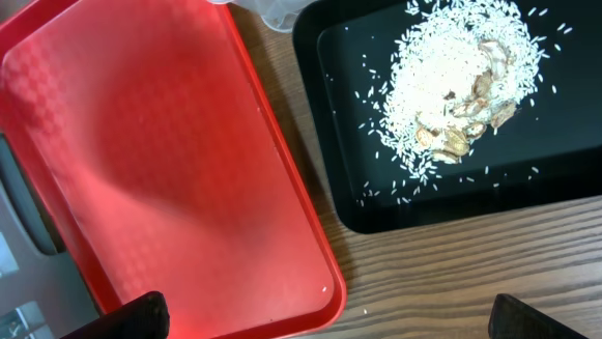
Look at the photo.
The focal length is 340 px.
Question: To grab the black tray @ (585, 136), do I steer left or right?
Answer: right

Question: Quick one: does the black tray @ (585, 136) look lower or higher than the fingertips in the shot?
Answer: higher

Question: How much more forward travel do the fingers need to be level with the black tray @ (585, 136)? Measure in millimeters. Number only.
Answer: 184

